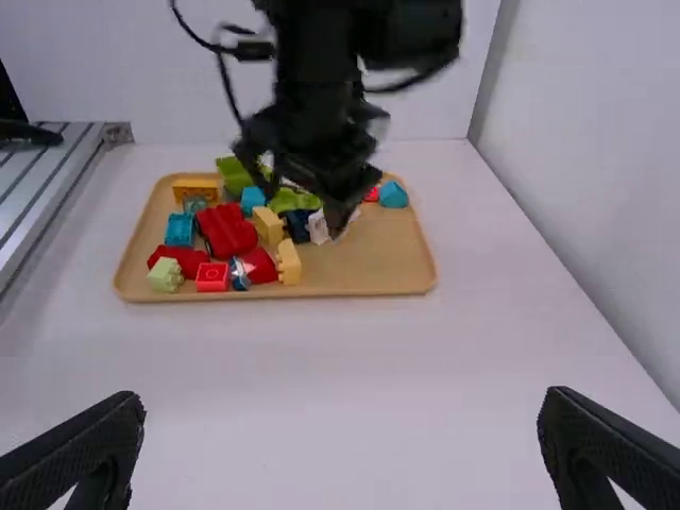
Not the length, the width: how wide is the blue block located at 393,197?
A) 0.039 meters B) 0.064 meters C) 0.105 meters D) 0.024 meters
A)
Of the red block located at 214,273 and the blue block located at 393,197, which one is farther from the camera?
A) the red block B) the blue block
B)
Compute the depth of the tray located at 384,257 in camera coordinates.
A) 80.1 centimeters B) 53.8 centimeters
B)
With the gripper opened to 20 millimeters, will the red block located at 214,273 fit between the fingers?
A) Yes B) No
B)
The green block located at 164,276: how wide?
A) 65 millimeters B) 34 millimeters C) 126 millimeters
B)
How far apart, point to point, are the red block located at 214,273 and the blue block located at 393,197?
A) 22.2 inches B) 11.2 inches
B)
